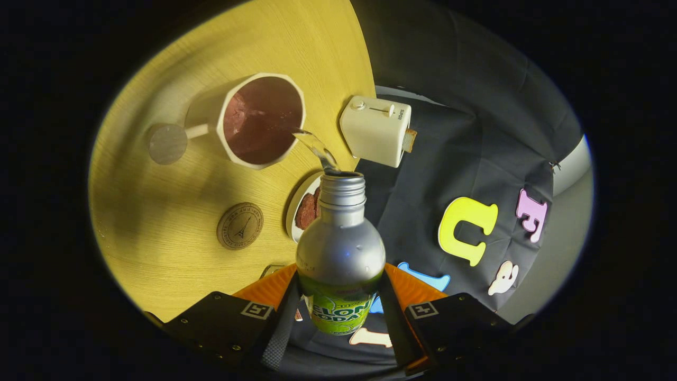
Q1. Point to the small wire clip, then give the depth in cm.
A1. I'd need a view that shows the small wire clip, and this one doesn't.

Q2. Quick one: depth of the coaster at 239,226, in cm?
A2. It's 23.5 centimetres away.

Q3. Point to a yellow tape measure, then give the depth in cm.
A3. The camera can't see the yellow tape measure from here.

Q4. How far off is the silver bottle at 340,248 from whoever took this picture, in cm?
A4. 9.5 centimetres from the camera.

